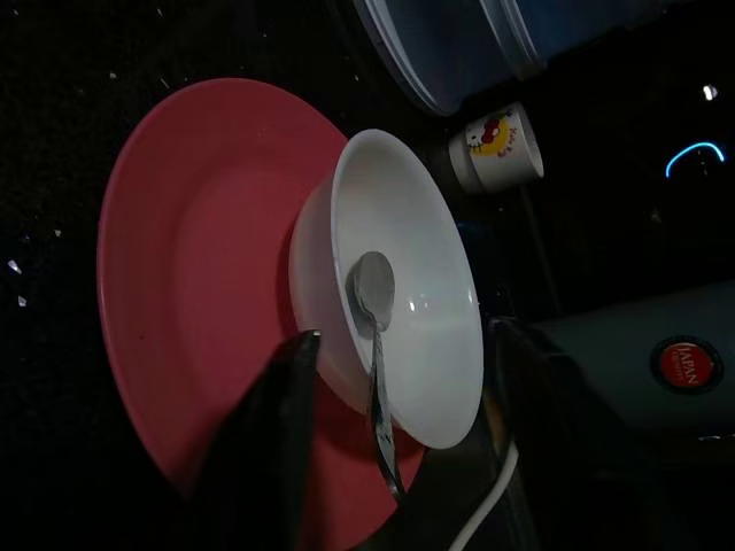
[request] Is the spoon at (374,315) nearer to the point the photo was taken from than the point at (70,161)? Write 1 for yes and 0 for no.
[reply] 0
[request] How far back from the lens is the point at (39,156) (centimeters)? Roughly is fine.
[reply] 14 centimeters
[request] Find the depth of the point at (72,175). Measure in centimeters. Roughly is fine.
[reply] 14 centimeters
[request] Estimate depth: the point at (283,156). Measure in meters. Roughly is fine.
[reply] 0.23 meters
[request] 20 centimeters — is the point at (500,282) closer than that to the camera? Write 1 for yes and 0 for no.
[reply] 0
